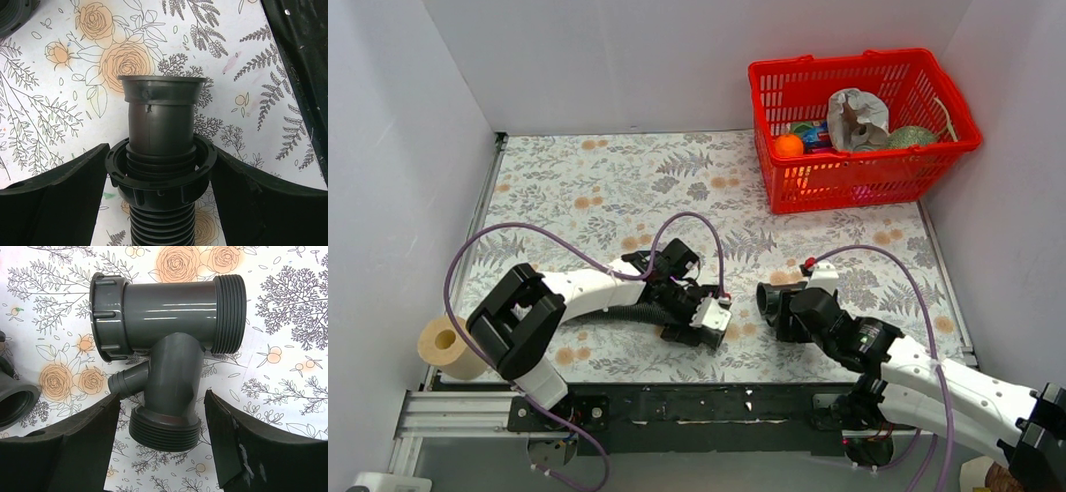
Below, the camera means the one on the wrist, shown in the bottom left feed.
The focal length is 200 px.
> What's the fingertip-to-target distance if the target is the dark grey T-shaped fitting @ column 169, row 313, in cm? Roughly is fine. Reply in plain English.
approx 6 centimetres
